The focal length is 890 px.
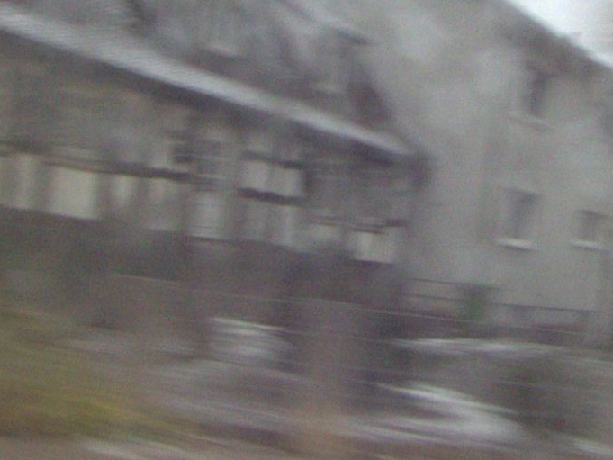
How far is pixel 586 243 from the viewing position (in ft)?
78.1

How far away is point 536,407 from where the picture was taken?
675 centimetres

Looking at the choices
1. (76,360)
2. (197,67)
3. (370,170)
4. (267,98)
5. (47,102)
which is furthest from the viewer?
(370,170)

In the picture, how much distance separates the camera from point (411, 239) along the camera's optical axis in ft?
67.5

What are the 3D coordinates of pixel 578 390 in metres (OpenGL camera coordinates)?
(2.13, -1.21, -6.76)

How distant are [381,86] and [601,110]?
6767 mm

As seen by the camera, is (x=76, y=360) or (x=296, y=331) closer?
(x=76, y=360)

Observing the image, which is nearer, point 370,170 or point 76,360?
point 76,360

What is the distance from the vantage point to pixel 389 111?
70.0ft

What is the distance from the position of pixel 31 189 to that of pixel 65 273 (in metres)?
1.31

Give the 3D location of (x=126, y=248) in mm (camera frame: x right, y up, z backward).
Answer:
(-2135, -229, -10848)

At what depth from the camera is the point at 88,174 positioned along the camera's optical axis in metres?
14.3

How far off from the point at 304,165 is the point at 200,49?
2.96 m

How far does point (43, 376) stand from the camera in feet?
19.1

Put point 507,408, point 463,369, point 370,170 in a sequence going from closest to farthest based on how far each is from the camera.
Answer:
point 507,408 < point 463,369 < point 370,170

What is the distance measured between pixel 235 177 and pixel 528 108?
30.5 ft

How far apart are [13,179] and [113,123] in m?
1.91

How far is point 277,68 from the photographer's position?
18.5m

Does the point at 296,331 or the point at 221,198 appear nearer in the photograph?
the point at 296,331

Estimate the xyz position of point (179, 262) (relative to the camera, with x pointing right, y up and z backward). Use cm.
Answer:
(-216, -54, -1549)

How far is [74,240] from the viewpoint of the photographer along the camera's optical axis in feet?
45.9

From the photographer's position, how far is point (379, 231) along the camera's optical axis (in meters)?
19.9

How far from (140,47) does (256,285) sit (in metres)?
4.28
